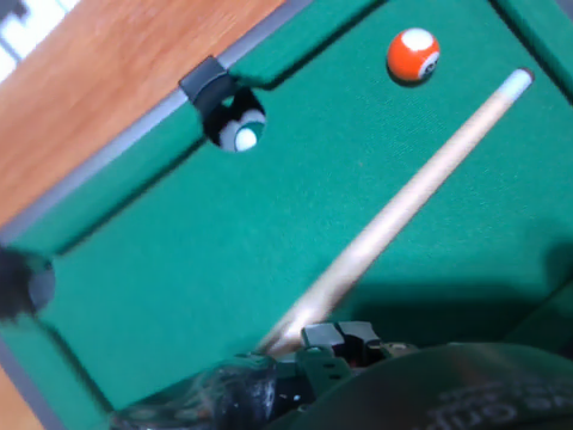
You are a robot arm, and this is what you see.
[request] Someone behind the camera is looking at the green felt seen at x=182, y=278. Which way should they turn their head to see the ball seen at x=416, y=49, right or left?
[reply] right
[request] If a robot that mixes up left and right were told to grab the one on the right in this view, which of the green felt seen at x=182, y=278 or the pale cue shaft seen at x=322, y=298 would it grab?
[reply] the green felt
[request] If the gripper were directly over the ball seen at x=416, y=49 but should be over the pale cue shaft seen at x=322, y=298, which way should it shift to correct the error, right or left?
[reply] left
